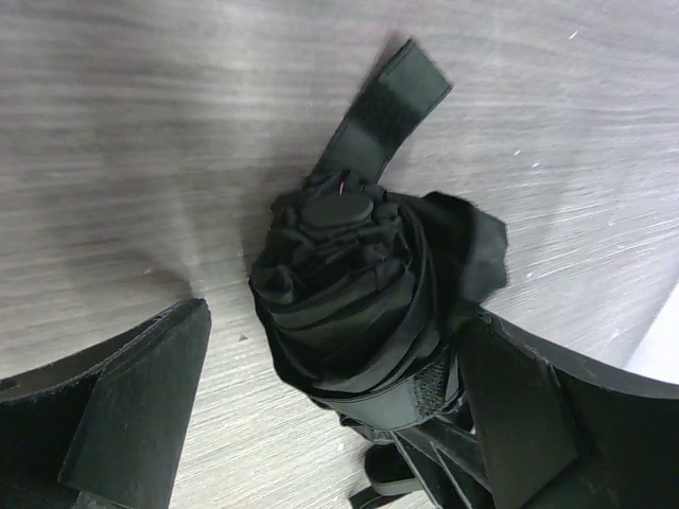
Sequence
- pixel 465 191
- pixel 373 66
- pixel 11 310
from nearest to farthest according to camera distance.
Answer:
pixel 11 310
pixel 373 66
pixel 465 191

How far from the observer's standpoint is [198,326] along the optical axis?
13.6 cm

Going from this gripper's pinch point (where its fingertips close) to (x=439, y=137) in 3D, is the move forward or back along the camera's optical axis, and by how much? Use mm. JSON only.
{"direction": "forward", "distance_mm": 32}

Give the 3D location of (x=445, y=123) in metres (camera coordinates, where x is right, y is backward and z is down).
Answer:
(0.045, -0.179, -0.058)

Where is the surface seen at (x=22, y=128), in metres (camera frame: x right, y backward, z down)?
(-0.080, -0.104, -0.032)

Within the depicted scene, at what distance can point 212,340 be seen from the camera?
0.552ft

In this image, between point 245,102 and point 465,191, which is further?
point 465,191

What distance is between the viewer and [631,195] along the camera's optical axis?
31.9cm

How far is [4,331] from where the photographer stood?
124 mm

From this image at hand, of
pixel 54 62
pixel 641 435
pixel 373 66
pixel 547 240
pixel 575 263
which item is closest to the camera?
pixel 641 435

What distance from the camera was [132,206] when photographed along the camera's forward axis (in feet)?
0.416

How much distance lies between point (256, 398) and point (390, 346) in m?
0.105

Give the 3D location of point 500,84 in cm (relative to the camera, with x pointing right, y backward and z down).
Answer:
(7.2, -18.5, -7.7)

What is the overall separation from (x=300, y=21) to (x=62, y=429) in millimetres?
122

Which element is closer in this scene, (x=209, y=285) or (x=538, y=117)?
(x=209, y=285)

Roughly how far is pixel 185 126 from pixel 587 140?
23.2 cm

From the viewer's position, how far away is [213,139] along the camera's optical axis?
0.130 meters

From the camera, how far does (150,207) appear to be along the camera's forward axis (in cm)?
13.0

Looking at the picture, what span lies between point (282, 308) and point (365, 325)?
2.4 centimetres

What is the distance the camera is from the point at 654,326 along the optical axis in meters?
0.572

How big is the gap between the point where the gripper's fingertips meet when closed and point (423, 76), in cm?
9.4

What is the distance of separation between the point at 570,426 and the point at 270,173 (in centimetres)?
11.5

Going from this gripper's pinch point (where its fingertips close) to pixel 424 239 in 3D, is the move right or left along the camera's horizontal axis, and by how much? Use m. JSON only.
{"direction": "right", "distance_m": 0.029}

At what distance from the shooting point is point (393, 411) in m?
0.143

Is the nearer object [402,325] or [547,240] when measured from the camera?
[402,325]

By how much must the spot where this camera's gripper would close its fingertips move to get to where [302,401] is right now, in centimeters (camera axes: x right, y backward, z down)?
(-1.7, -7.1, 5.8)

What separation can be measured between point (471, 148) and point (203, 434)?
18.3 centimetres
